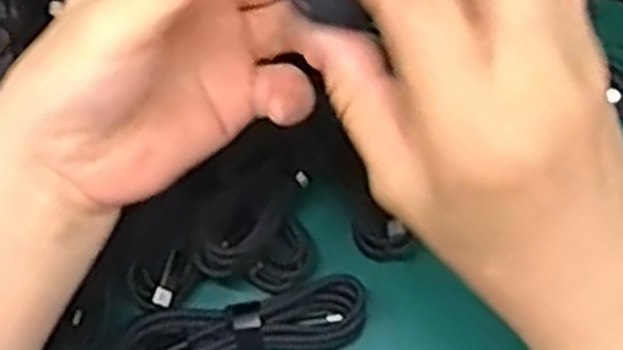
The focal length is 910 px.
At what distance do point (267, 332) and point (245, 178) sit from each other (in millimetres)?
71

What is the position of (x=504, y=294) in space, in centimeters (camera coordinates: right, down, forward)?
(5.4, 3.3, 25.1)

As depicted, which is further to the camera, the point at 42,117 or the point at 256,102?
the point at 256,102

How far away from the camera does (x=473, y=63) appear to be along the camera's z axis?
21.8 centimetres

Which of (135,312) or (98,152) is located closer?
(98,152)

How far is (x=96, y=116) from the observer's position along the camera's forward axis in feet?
0.970

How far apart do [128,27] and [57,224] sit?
78 millimetres

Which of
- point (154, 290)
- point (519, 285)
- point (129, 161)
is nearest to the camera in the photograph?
point (519, 285)

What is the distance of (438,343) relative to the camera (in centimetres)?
43.6

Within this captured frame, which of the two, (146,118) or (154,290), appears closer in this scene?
(146,118)

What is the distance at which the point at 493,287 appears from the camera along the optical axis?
0.250 meters

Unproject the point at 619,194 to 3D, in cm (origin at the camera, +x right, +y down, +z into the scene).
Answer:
(8.5, 0.5, 24.4)

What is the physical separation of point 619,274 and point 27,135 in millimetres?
188

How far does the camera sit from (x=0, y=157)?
0.306 m

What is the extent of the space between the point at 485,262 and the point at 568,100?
2.04 inches

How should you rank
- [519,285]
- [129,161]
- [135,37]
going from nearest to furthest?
[519,285] → [135,37] → [129,161]

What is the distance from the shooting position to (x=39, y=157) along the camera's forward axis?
303 millimetres

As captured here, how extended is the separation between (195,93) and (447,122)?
0.418 feet

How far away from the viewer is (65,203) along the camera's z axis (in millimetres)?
316

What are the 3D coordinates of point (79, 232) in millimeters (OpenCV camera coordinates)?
(-81, 20, 326)

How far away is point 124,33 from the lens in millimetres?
282

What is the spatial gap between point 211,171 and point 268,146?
28mm

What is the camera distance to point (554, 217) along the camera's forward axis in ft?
0.754
